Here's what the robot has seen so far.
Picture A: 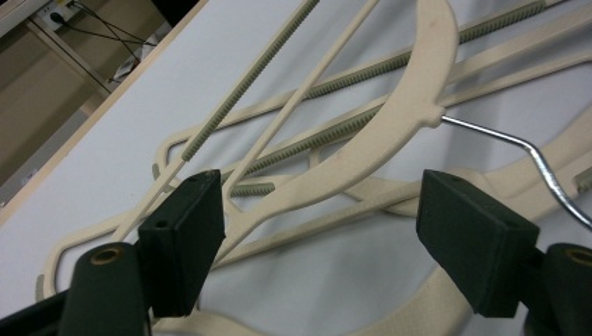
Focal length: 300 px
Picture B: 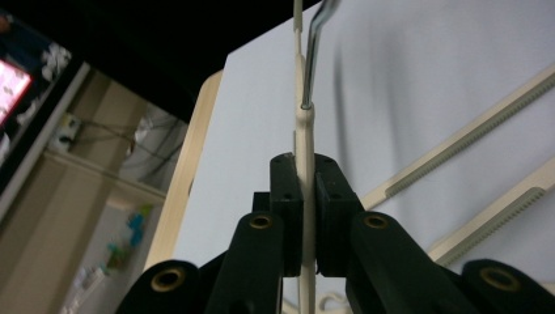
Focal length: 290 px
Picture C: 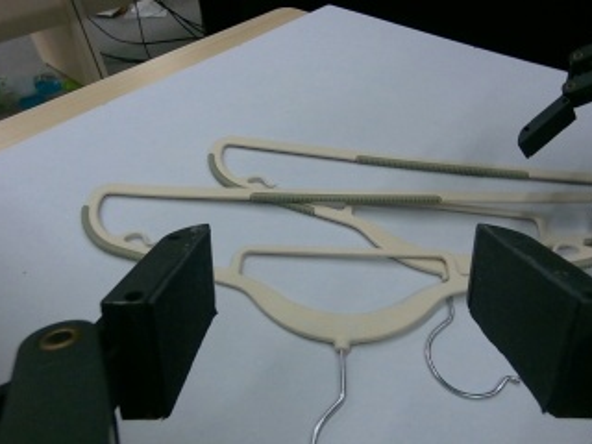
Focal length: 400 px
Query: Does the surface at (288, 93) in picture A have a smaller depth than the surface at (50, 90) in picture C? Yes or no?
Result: yes
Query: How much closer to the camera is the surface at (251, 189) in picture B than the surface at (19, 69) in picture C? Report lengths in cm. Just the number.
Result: 156.9
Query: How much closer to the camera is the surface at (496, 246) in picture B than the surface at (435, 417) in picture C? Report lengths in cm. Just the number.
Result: 4.6
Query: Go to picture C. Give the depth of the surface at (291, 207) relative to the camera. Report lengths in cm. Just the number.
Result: 32.6
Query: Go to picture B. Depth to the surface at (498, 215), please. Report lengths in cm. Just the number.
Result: 17.5
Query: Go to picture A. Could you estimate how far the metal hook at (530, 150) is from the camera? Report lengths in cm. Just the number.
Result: 13.9
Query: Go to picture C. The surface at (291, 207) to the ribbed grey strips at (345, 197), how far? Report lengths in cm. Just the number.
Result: 4.5
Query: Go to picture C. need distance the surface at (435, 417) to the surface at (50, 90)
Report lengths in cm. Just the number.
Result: 202.0
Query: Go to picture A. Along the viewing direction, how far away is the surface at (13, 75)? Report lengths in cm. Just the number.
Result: 118.7
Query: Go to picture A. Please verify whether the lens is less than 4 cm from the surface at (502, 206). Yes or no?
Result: no
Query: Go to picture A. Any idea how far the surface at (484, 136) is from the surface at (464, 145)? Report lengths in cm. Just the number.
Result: 1.1
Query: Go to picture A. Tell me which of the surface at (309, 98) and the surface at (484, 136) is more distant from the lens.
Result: surface at (309, 98)
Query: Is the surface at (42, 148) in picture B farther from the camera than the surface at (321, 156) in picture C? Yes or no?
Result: yes
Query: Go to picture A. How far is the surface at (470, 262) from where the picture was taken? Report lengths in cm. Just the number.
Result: 7.4
